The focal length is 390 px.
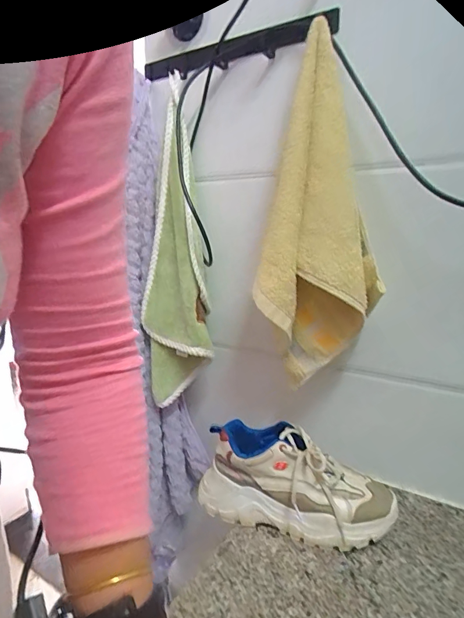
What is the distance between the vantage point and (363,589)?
436mm

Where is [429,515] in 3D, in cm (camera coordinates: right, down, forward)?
(27.4, 28.7, 54.6)

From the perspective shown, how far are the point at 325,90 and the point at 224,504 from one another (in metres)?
0.564

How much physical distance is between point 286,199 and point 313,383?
1.078 feet

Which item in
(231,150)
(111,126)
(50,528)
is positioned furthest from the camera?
(231,150)

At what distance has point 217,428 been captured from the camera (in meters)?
0.566

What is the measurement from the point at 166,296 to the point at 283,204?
270mm

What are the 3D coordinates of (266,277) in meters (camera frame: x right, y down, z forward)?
(0.045, -0.041, 0.507)

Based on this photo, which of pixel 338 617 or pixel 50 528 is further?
pixel 338 617

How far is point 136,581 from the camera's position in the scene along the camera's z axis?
26.8 centimetres

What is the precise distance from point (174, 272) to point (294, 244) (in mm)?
237

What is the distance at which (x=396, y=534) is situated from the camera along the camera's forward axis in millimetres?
512

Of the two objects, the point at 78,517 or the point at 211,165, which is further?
the point at 211,165

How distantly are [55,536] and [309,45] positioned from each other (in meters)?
0.605

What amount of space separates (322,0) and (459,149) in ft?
1.127

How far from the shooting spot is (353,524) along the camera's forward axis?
1.583ft

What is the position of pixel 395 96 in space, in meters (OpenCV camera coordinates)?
(0.229, -0.298, 0.549)

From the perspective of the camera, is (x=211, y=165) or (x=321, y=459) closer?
(x=321, y=459)

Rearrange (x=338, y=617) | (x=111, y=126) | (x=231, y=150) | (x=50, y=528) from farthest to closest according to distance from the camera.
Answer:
(x=231, y=150) → (x=338, y=617) → (x=50, y=528) → (x=111, y=126)

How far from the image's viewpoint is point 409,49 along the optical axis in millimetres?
554

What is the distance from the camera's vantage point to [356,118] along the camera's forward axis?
1.705ft

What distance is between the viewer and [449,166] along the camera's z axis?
0.389 metres

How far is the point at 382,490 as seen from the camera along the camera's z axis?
51.7 cm
